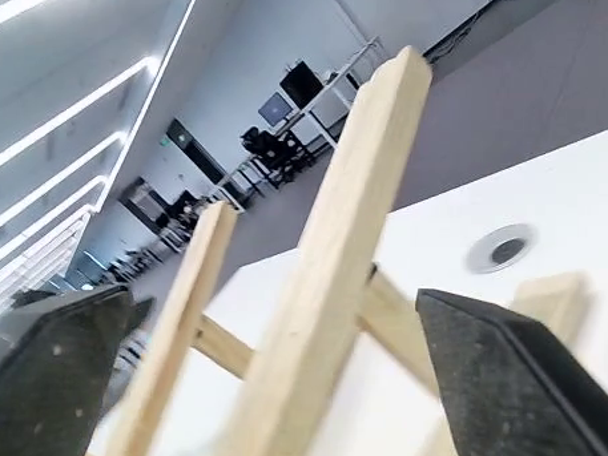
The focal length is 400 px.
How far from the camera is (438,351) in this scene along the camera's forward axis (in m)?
0.085

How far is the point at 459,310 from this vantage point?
76mm

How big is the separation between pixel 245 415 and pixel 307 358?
3.0cm

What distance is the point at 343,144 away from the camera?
0.634 feet

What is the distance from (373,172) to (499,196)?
0.921ft

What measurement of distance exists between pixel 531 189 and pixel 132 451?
376mm

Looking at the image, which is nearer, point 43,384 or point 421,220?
point 43,384

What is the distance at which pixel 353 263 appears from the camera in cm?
15.1

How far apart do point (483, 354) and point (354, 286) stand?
3.26 inches

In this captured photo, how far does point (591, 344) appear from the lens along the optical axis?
0.702 ft

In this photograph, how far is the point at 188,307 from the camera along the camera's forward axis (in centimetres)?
28.4

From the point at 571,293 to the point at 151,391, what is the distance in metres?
0.263

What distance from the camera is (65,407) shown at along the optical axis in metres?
0.064

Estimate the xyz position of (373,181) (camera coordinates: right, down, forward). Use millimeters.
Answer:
(27, -18, 164)

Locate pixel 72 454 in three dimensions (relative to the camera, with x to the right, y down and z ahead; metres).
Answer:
(-0.040, 0.039, 0.065)

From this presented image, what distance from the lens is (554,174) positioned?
14.38 inches

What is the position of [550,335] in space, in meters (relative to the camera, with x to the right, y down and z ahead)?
(0.038, 0.017, 0.064)

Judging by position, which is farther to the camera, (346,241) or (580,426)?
(346,241)

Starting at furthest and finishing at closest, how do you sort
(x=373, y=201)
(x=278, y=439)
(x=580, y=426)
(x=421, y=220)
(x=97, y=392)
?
(x=421, y=220)
(x=373, y=201)
(x=278, y=439)
(x=97, y=392)
(x=580, y=426)

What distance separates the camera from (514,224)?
350 mm

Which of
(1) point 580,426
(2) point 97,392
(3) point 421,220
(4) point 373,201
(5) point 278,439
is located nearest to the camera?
(1) point 580,426

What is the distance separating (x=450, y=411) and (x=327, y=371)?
6.3cm

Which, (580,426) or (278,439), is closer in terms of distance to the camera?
(580,426)
